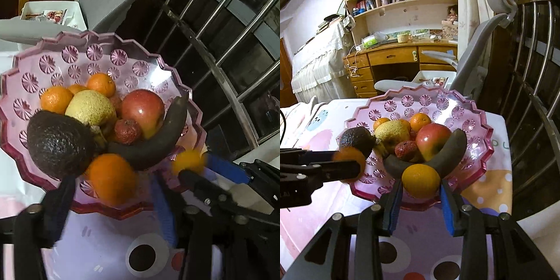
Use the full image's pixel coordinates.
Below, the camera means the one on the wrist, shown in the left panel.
<question>How far does the orange located at x=112, y=179 lie from the point of view of this shot? Report lengths in inches. Use a full sentence.</question>
<answer>The distance from the camera to the orange located at x=112, y=179 is 5.7 in.</answer>
<question>From where this photo was taken, how far away is the lychee located at x=128, y=132? Report lengths in inches. Use a full sentence.</question>
<answer>From where the picture was taken, the lychee located at x=128, y=132 is about 7.6 in away.</answer>
<question>Which one is more in the foreground, the yellowish pear located at x=90, y=108 or the red apple located at x=143, y=112? Use a full sentence.</question>
<answer>Out of the yellowish pear located at x=90, y=108 and the red apple located at x=143, y=112, closest to the camera is the yellowish pear.</answer>
<question>Is the blackened banana located at x=155, y=143 in front of the dark avocado located at x=59, y=145, as seen from the camera?</question>
<answer>no</answer>
